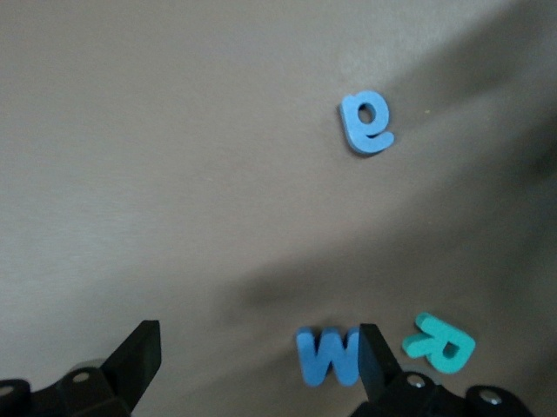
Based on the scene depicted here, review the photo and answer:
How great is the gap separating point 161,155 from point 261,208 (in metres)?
0.063

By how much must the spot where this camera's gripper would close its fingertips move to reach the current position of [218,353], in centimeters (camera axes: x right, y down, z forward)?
(-2.6, 2.0, 3.1)

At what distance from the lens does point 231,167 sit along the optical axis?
0.189 meters

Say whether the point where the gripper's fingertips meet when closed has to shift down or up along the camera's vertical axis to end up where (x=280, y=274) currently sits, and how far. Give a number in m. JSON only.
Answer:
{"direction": "up", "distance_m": 0.027}

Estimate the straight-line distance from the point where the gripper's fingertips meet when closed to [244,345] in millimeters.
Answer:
36

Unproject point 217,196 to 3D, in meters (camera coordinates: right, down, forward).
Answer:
(-0.036, -0.009, 0.190)

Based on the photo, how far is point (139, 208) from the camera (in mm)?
190

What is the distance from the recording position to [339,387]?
0.196m

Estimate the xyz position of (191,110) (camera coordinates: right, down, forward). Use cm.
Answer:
(-5.0, -5.6, 18.7)

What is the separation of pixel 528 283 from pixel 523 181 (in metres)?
0.059

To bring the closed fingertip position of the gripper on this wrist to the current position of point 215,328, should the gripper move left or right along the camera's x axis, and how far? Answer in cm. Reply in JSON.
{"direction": "left", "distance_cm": 2.8}

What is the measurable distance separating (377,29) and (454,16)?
43mm

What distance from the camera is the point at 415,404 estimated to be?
3.67 inches

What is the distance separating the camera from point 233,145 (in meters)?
0.188

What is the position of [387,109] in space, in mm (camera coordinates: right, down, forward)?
(57, -56, 181)

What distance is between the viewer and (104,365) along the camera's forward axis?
11.5 cm

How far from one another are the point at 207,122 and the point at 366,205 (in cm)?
10.0

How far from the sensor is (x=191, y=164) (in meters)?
0.189

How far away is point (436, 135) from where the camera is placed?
7.38 inches

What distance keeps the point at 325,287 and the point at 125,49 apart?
0.571 feet

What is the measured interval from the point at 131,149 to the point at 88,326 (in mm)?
106

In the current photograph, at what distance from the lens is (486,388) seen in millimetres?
98
